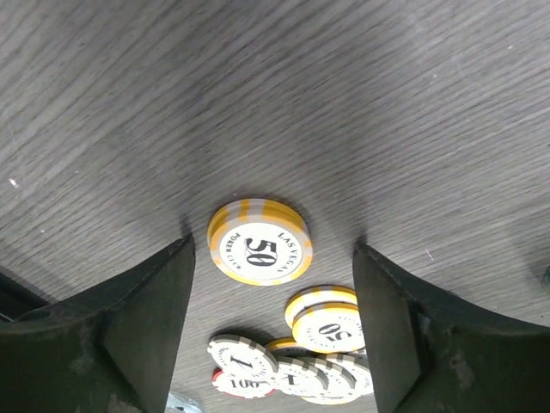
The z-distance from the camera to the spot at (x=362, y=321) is 129 mm.
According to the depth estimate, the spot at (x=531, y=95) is 105 mm from the camera.
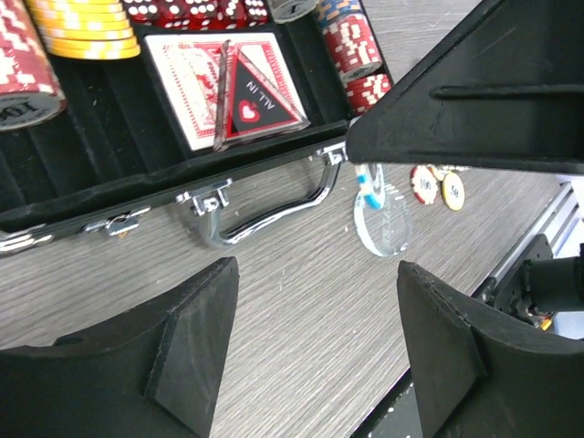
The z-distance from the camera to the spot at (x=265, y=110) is 241 mm.
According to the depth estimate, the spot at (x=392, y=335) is 317 mm from the camera.
